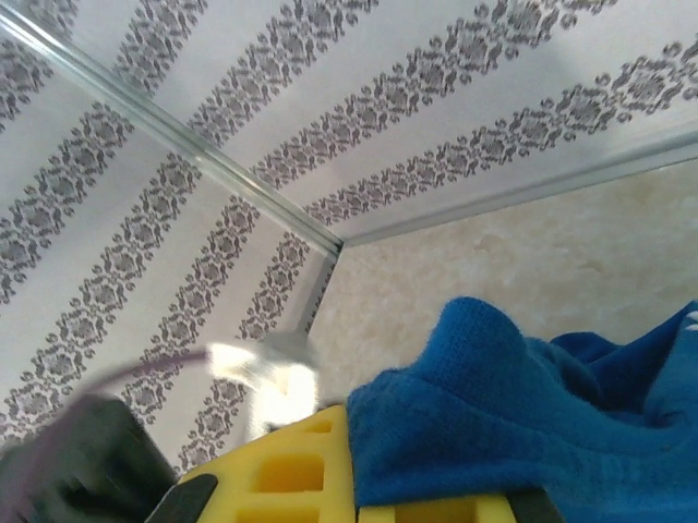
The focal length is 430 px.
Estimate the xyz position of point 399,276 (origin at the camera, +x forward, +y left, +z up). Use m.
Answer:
(0.697, -0.082, -0.016)

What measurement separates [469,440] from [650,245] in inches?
17.50

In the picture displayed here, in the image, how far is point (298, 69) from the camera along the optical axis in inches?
22.40

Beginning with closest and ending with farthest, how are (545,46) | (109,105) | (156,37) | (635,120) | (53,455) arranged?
(53,455)
(545,46)
(635,120)
(156,37)
(109,105)

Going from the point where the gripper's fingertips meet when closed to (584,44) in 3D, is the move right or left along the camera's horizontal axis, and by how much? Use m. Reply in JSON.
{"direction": "right", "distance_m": 0.229}

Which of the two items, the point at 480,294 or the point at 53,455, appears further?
the point at 480,294

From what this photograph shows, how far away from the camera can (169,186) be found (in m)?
0.764

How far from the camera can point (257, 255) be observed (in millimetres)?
858

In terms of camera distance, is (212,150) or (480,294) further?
(212,150)

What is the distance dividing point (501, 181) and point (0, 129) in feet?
2.412

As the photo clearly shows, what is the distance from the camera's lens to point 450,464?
0.222 feet

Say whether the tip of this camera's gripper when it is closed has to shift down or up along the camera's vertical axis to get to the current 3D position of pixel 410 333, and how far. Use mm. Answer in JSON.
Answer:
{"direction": "down", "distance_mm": 61}

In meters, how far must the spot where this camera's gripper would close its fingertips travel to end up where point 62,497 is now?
0.159

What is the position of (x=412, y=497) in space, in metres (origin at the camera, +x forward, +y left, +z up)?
(0.058, -0.009, -0.032)

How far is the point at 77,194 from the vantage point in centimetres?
67.5

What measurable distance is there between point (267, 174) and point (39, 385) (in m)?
0.499

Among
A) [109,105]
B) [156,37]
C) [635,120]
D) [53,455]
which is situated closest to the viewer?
[53,455]

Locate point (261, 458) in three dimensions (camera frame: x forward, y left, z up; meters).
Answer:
(0.069, 0.014, -0.031)

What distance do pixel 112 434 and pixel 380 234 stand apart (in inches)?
25.94

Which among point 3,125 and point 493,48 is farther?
point 3,125

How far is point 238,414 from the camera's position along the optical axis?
79.4 centimetres

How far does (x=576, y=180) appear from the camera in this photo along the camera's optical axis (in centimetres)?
53.1

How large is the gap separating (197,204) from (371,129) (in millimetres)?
366

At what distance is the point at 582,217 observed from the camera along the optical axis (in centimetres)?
49.2

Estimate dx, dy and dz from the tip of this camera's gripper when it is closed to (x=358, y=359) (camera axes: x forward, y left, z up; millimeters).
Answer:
(573, -13, -109)

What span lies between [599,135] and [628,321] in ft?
0.757

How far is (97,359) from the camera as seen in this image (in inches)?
26.24
